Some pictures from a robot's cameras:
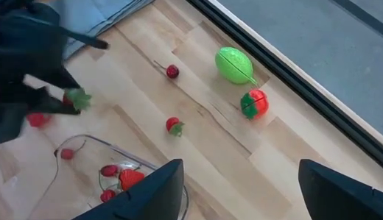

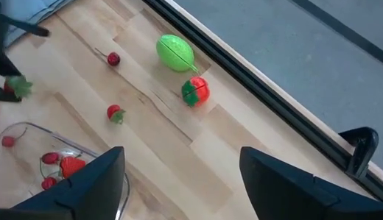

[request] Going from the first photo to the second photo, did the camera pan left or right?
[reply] right
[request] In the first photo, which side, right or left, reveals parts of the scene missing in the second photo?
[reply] left
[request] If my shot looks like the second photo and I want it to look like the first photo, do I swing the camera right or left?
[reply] left
